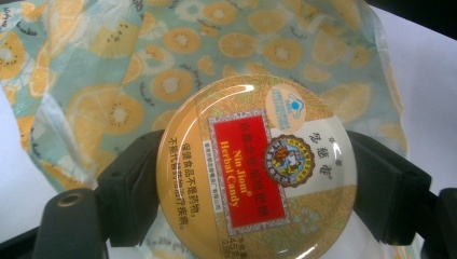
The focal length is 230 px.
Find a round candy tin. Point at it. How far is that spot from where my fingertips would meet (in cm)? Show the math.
Where the fingertips would meet: at (249, 142), depth ≈ 11.2 cm
Round candy tin: at (258, 174), depth ≈ 7.0 cm
Ahead = object depth − fingertip depth = 7.0 − 11.2 = -4.2 cm
Right of the fingertips ≈ -0.1 cm
Down from the fingertips ≈ 0.7 cm
Total distance = √(ahead² + right² + down²) = √((-4.2)² + (-0.1)² + 0.7²) = 4.3 cm
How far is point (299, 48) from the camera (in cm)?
29.1
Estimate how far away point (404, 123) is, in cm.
25.8
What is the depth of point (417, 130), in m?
0.26
